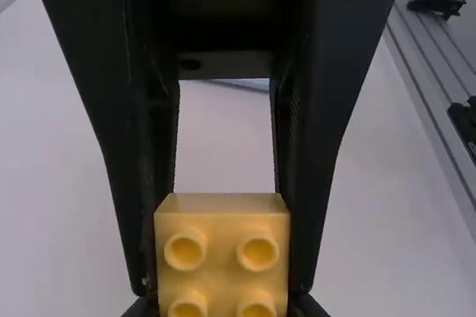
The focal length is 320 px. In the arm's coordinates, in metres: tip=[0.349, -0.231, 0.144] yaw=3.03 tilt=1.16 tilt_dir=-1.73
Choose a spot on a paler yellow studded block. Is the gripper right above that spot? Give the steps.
Paler yellow studded block: at (222, 243)
Spot straight below the gripper: (224, 297)
Offset right in the image: about -0.004 m
Offset up in the image: about 0.000 m
Image right, in the arm's axes = (cos(yaw), sin(yaw)) = (cos(3.03), sin(3.03)) = (-0.994, 0.111)
Image up, in the arm's axes = (-sin(yaw), cos(yaw)) = (-0.111, -0.994)
Move = offset right * image right + offset up * image up = -0.004 * (-0.994, 0.111) + 0.000 * (-0.111, -0.994) = (0.004, 0.000) m
New position = tip + move = (0.349, -0.231) + (0.004, 0.000) = (0.353, -0.231) m
Length of the move = sqrt(0.004^2 + 0.000^2) = 0.004 m
Lined up (within 0.02 m)? 0.004 < 0.02, so yes
